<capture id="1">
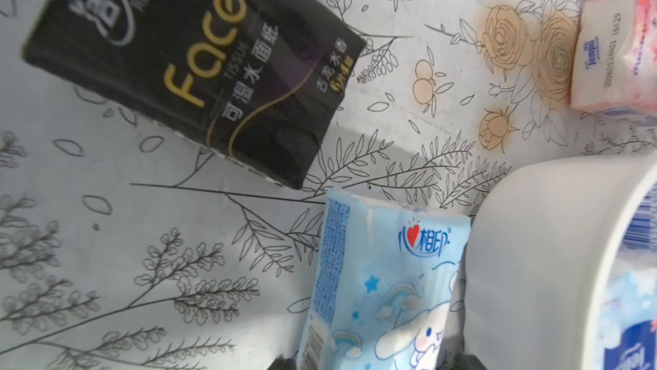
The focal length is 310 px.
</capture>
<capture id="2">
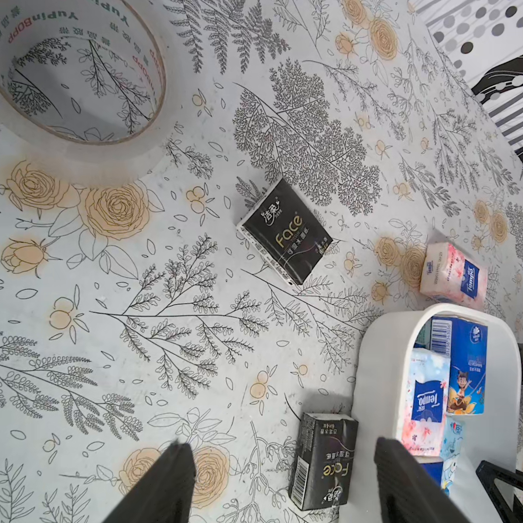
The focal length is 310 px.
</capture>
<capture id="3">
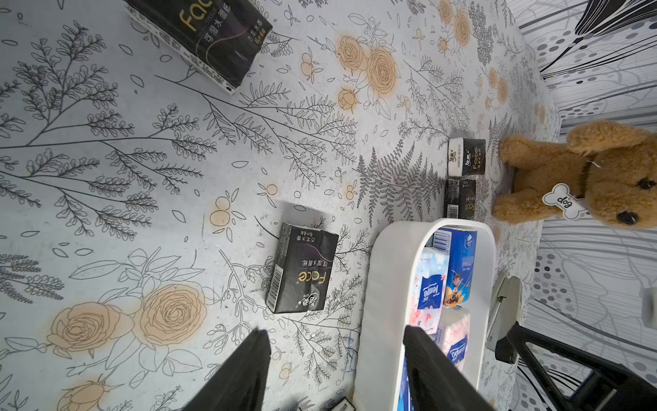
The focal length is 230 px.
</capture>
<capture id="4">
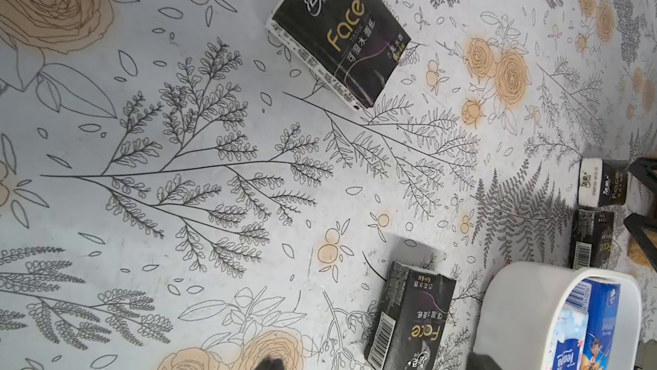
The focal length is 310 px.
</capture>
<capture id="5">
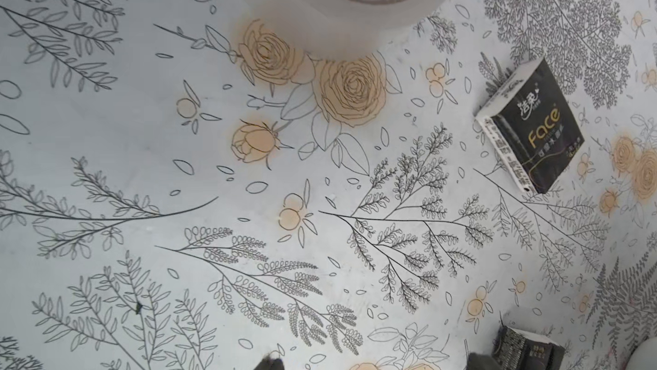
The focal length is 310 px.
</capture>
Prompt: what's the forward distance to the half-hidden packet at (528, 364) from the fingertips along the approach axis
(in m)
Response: 0.073 m ahead.

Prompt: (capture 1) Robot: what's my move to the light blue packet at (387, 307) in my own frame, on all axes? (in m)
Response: 0.005 m to the right, 0.013 m up and 0.010 m forward in the gripper frame.

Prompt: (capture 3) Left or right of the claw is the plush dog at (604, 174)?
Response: Right for the plush dog at (604, 174).

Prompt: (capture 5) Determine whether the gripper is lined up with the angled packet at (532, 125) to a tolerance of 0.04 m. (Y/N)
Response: N

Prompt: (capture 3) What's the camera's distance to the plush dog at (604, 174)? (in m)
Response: Maybe 0.313 m.

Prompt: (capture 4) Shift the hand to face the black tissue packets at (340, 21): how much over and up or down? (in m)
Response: 0.015 m to the left and 0.089 m up.

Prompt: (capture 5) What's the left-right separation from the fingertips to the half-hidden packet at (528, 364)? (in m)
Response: Estimate: 0.105 m to the right.

